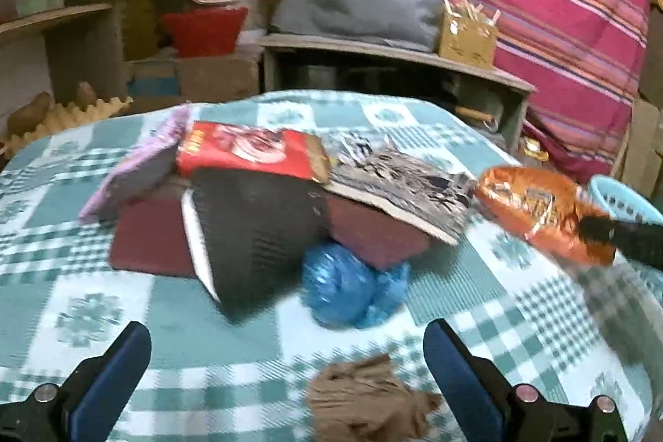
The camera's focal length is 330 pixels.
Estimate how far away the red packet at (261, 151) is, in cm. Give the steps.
True span: about 11.0 cm
Edges: (179, 148), (326, 155)
Span in pixels = sqrt((326 - 179)^2 + (155 - 148)^2) = 147 px
Depth = focal length * true span / span in pixels = 330 * 11.0 / 147 = 24.7 cm
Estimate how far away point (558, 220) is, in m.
0.207
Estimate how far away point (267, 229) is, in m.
0.174
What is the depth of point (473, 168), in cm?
34.7
